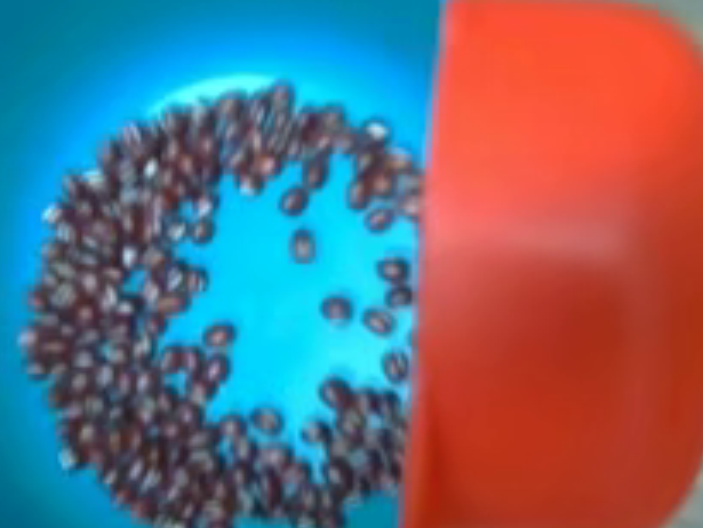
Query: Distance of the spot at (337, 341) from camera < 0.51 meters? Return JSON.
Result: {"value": true}
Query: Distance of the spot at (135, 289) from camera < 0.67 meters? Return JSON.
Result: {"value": true}
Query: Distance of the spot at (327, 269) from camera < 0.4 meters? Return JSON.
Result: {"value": true}
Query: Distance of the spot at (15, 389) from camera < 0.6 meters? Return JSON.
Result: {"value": true}
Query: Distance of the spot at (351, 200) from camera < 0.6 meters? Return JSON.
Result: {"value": true}
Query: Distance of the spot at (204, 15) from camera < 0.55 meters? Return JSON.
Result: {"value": true}
